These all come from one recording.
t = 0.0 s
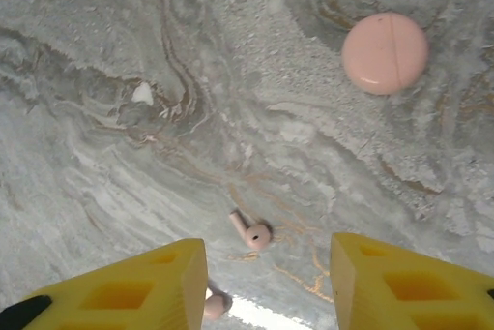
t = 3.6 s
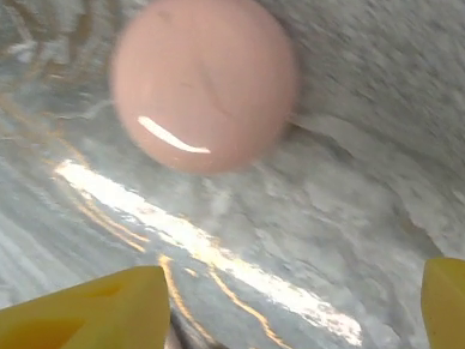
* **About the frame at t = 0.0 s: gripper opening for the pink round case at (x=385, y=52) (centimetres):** 4.9
